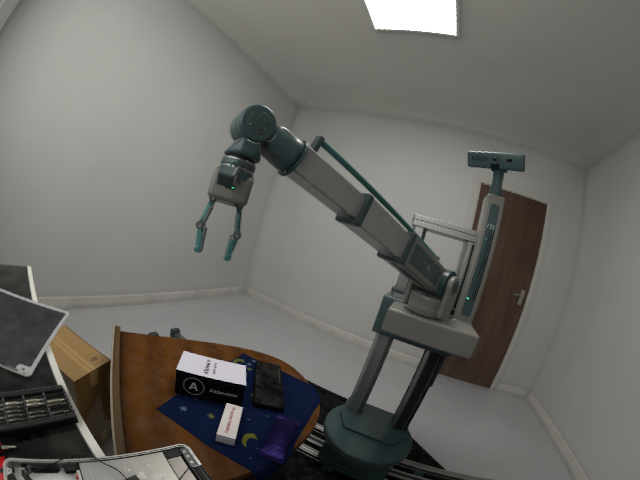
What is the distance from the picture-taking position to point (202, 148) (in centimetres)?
209.8

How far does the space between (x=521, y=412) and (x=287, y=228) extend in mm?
3228

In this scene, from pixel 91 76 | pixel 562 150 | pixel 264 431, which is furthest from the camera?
pixel 562 150

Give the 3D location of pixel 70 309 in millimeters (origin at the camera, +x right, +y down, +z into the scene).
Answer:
(-1830, 510, 1254)

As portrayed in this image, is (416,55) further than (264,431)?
Yes

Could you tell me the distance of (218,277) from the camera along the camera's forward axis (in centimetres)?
277.2

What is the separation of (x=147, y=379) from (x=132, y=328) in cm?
130.8

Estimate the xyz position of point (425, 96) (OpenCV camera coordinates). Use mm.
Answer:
(987, -1343, 2065)

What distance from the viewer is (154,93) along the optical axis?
1.48 metres

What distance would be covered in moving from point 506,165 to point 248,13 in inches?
81.77

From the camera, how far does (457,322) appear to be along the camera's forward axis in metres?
0.89

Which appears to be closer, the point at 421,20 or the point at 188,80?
the point at 421,20

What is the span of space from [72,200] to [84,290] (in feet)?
2.22

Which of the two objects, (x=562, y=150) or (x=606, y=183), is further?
(x=562, y=150)

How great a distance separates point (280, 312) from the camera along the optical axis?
9.826 feet

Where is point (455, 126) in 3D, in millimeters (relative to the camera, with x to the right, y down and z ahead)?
(1451, -1215, 2370)

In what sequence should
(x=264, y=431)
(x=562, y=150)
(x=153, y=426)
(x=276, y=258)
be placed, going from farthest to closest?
(x=276, y=258)
(x=562, y=150)
(x=264, y=431)
(x=153, y=426)

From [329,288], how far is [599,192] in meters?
3.09

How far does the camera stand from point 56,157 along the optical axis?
987mm

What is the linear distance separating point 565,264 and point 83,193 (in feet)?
13.68

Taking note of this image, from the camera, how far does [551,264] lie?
1.90 meters

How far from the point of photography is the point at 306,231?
9.760 ft

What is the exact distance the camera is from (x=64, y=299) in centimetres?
120.7
